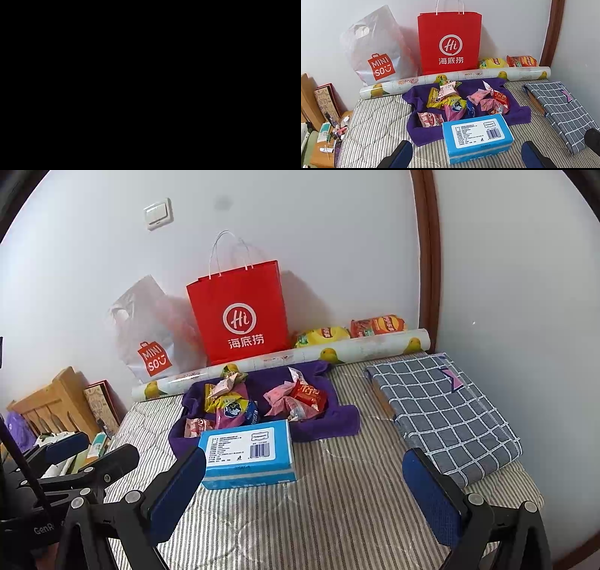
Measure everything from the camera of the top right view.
[request] how big is the white label located at (477, 137) lengthwise
[reply] Approximately 115 millimeters.
[request] dist the crumpled purple towel located at (518, 114) to the yellow crisp packet located at (490, 63)?
[reply] Somewhere around 305 millimeters.
[request] From where this photo was taken, how far away is the white label located at (477, 137)?
[reply] About 313 millimeters from the camera.
